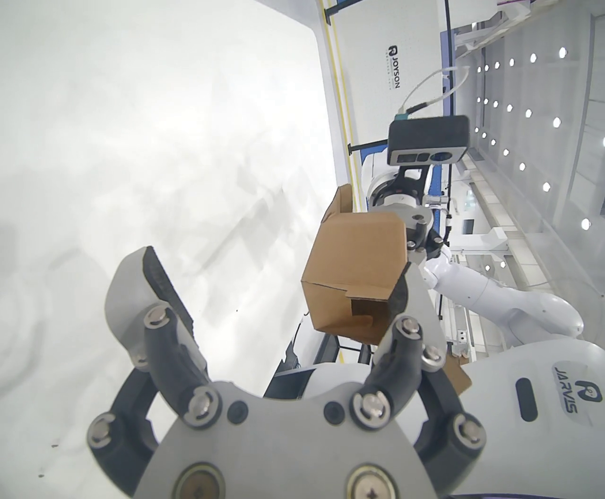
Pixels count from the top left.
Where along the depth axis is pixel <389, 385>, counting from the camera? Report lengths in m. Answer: 0.063 m.
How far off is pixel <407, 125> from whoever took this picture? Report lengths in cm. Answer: 19.9 cm.
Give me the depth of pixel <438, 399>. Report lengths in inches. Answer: 2.7 in.
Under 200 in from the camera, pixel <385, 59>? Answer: Yes.
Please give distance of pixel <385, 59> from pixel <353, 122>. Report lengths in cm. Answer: 69.2 cm.
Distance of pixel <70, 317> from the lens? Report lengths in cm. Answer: 15.9 cm.
